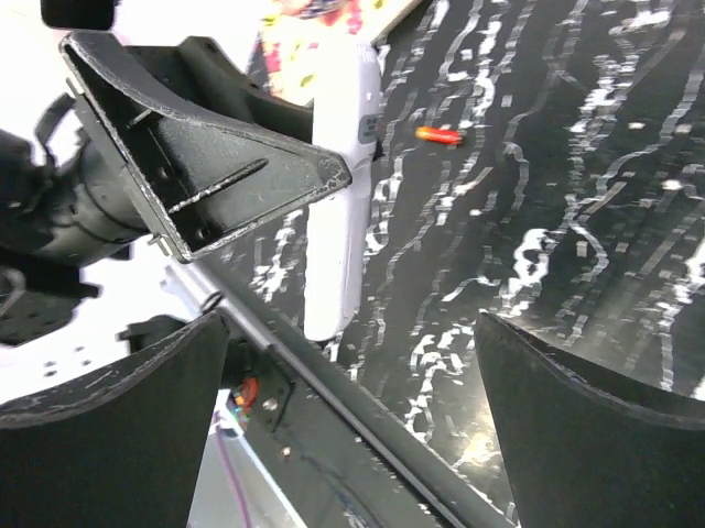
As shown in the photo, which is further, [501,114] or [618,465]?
[501,114]

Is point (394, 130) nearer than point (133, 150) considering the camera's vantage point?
No

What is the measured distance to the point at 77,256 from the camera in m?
0.25

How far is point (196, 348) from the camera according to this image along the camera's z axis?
0.397 ft

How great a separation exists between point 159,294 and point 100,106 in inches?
25.91

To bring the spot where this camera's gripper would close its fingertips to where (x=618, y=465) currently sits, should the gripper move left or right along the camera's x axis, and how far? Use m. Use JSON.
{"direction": "right", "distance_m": 0.044}

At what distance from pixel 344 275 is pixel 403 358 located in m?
0.21

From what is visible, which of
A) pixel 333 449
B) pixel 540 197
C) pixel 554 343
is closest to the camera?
pixel 554 343

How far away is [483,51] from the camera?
14.90 inches

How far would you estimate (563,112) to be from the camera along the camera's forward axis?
323 mm

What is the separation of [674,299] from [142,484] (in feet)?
0.97

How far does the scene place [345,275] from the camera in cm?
20.5

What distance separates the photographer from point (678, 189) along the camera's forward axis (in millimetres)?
268

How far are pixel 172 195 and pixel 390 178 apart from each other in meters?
0.28

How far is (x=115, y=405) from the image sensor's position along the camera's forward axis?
8.0 cm

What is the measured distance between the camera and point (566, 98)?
32.3 centimetres

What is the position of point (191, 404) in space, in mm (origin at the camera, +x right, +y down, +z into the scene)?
(-45, 37, 116)

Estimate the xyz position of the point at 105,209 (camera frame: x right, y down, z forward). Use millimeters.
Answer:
(-130, -31, 222)

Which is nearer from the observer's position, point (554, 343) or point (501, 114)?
point (554, 343)

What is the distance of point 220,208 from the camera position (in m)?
0.19

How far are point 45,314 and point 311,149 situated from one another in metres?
0.21

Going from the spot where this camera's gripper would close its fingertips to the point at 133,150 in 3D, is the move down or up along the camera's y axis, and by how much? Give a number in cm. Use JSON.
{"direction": "up", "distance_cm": 6.9}

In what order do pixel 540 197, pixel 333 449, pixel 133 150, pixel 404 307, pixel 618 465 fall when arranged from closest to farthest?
pixel 618 465, pixel 133 150, pixel 540 197, pixel 404 307, pixel 333 449

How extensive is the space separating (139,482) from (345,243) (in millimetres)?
128

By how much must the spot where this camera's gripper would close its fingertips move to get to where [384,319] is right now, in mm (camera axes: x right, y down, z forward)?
(29, 30, 266)

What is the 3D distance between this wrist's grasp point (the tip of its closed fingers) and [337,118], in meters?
0.08

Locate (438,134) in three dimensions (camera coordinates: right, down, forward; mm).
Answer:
(74, -121, 388)
